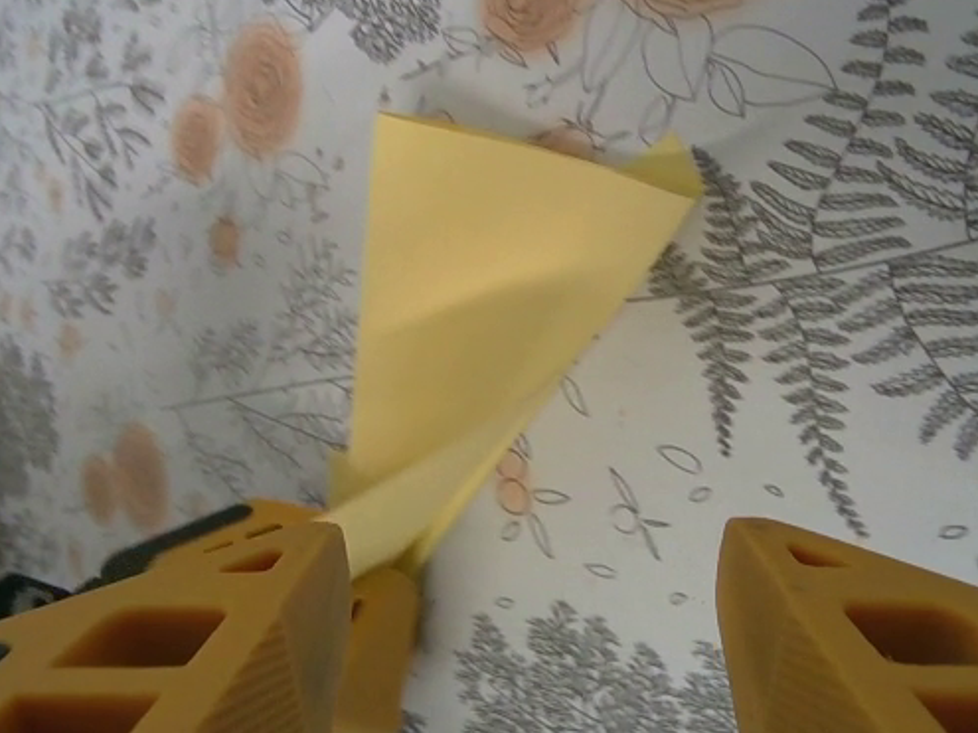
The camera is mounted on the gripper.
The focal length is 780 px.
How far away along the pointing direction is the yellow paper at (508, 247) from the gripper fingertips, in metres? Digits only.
0.094
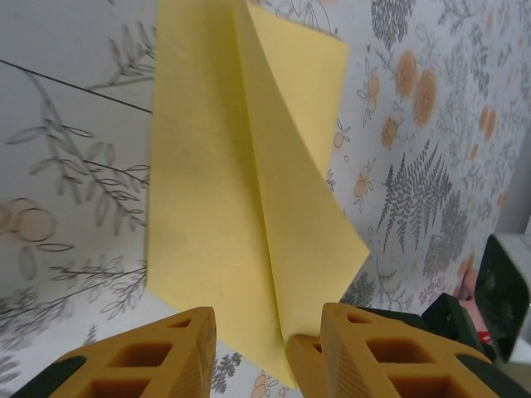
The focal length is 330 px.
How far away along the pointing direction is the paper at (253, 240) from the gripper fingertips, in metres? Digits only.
0.055
